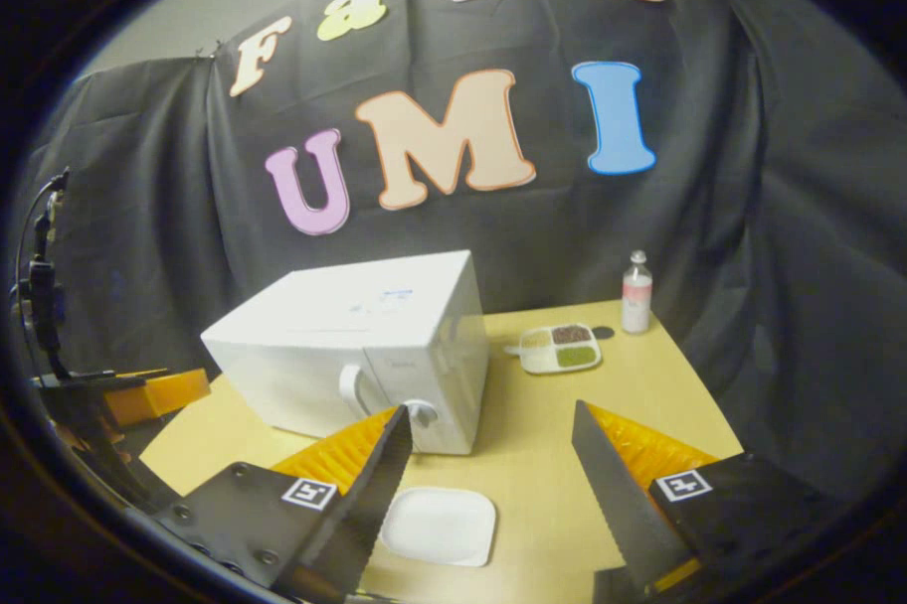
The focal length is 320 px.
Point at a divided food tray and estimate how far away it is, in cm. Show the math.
Pixel: (558, 349)
Opposite edges: (515, 354), (599, 345)
Span in pixels = √((599 − 515)² + (354 − 345)²) = 84 px
Physical span ≈ 17.2 cm
Depth = focal length × physical span ÷ span in pixels = 320 × 17.2 ÷ 84 = 65.5 cm
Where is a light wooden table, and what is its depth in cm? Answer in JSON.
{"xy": [545, 470], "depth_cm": 35.8}
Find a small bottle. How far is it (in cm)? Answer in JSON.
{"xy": [636, 291], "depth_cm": 56.7}
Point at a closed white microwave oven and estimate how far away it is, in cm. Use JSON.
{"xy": [366, 362], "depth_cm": 32.7}
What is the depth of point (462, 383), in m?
0.414
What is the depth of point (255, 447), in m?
0.409
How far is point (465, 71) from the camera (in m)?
0.547
